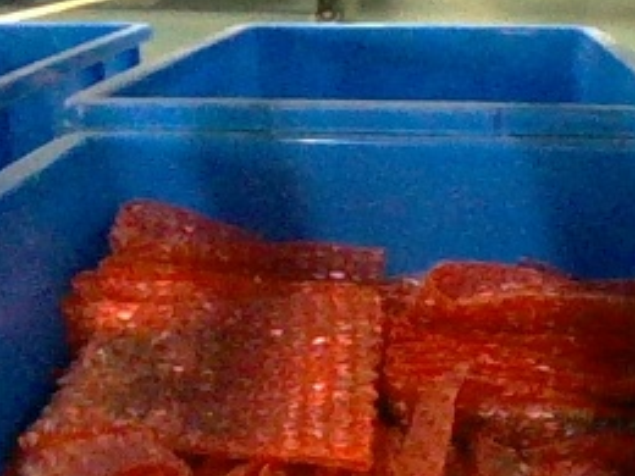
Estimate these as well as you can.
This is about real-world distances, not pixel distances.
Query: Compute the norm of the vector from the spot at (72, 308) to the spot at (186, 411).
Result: Around 4.2 in, point to point.
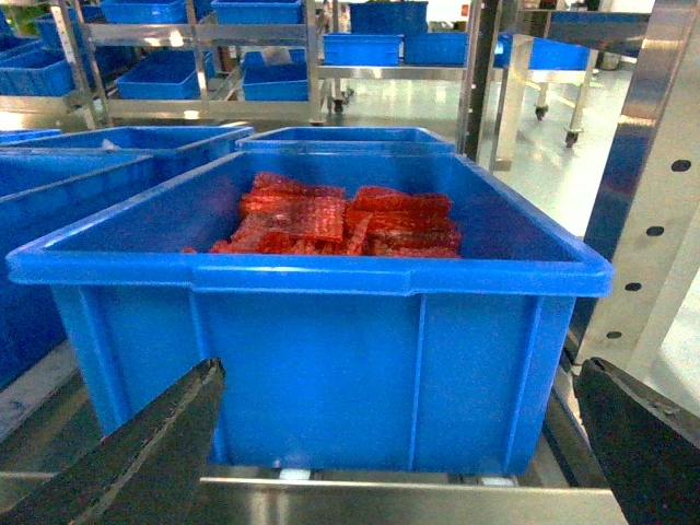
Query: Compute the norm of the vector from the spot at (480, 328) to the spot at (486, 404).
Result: Around 2.4 in, point to point.
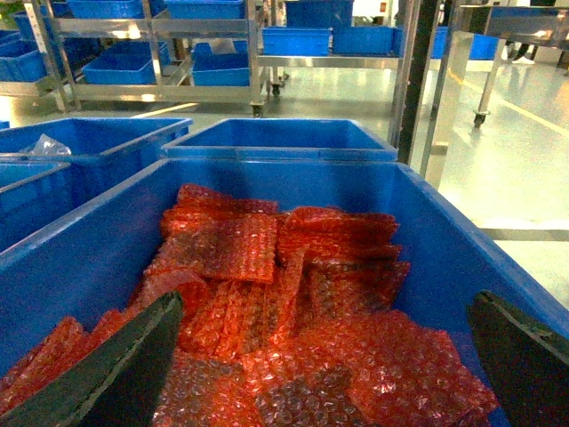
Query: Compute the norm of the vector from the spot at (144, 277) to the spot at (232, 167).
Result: Around 7.7 in, point to point.
